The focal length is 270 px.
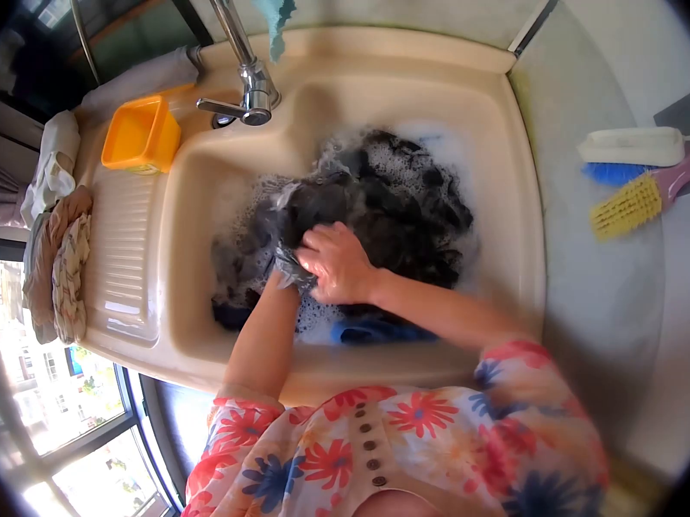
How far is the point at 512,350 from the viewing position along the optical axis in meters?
0.246

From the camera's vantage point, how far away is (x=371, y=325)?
1.479ft

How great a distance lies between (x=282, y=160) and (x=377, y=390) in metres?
0.408

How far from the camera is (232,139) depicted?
1.239 ft

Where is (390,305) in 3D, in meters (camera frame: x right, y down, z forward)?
(0.058, 0.060, 0.335)

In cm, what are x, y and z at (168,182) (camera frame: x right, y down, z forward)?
(-30.1, -12.7, 36.5)

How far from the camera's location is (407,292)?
342 millimetres

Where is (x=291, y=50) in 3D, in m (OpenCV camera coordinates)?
(-0.094, -0.363, 0.352)

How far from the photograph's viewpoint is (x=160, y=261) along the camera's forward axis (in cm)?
35.9

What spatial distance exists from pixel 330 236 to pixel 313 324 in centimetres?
19.5

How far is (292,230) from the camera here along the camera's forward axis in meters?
0.341

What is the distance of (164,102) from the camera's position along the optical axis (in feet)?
0.961

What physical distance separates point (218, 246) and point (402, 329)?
14.72 inches

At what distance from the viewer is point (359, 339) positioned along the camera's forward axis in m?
0.450

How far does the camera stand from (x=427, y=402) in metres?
0.239

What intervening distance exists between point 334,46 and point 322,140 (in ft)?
0.628
